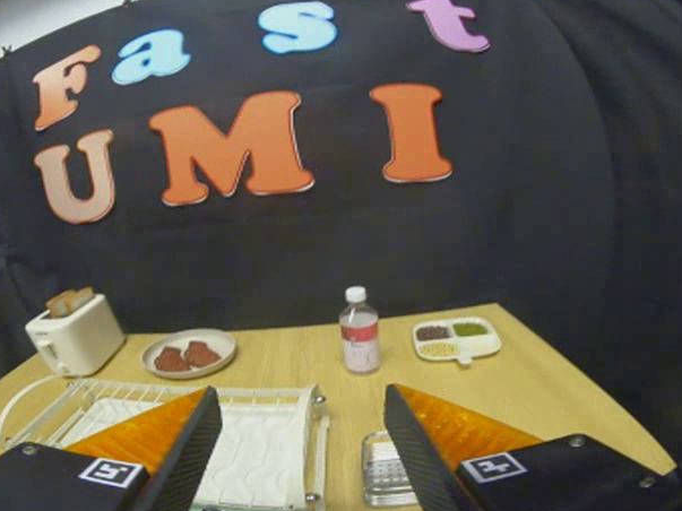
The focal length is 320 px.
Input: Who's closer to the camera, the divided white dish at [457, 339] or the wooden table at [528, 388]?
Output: wooden table
